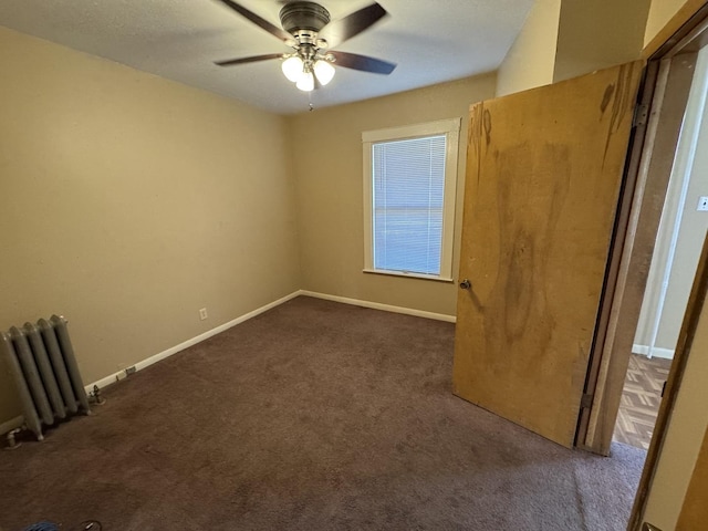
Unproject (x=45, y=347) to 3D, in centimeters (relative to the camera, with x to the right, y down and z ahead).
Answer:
(-199, 53, 190)

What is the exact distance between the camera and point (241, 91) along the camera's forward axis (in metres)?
2.91

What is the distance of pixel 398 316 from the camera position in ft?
11.7

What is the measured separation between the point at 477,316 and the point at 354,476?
1192mm

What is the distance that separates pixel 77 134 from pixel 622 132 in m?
3.31

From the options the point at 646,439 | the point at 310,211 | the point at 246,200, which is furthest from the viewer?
the point at 310,211

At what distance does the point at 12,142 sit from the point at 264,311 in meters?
2.60

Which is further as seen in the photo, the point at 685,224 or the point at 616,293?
the point at 685,224

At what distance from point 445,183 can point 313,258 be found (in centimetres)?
205

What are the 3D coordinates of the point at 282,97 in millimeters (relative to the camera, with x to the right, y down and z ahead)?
(-757, -1778, 3117)

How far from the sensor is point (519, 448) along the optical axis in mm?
1705

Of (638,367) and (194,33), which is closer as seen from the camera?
(194,33)

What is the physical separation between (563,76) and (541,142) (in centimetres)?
31

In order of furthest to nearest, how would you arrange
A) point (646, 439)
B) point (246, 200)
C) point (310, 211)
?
point (310, 211) > point (246, 200) > point (646, 439)

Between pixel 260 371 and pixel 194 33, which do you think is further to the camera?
pixel 260 371

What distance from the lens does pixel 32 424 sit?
181 cm

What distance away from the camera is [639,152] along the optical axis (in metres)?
1.34

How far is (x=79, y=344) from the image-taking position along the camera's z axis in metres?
2.23

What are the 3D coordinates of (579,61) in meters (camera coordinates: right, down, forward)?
(1.09, -0.99, 1.42)

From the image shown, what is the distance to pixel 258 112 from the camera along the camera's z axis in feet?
11.4

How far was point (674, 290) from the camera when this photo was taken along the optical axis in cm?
241

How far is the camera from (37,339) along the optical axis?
1837mm

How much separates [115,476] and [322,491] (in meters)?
1.14
